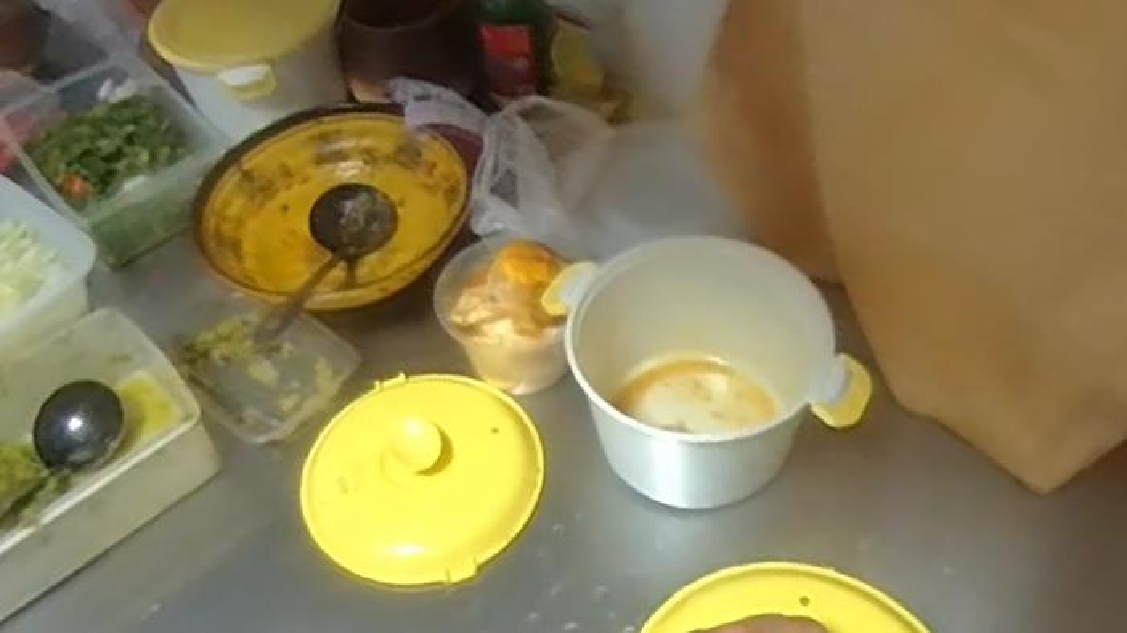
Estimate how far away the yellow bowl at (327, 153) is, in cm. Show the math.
Edge pixels: (193, 202), (468, 202)
Actual size ≈ 23.4 cm
Apparent size = 468 − 193 = 275 px
Focal length ≈ 1030 px
Distance = focal length × actual size ÷ apparent size = 1030 × 23.4 ÷ 275 = 87.6 cm
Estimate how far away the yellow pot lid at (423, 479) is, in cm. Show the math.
Edge pixels: (299, 482), (544, 482)
Actual size ≈ 17.8 cm
Apparent size = 544 − 299 = 245 px
Distance = focal length × actual size ÷ apparent size = 1030 × 17.8 ÷ 245 = 74.8 cm
